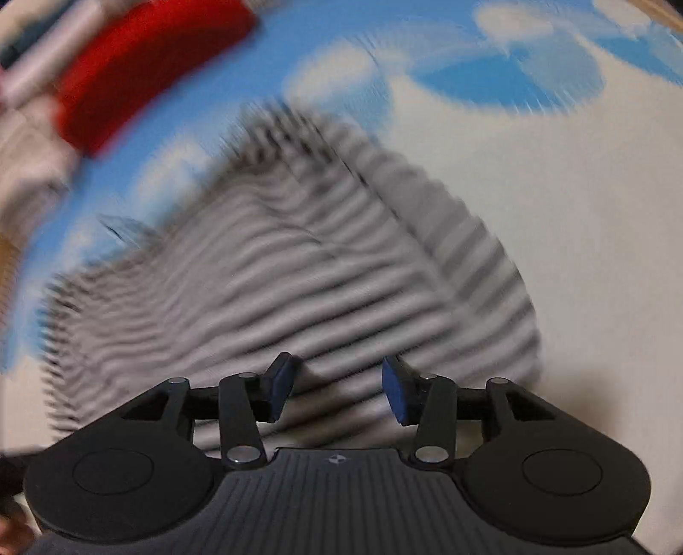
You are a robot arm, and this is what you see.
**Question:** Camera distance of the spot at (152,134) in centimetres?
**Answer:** 52.3

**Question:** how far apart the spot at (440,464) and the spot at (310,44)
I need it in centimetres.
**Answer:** 58.6

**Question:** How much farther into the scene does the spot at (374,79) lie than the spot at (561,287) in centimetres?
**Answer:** 15.3

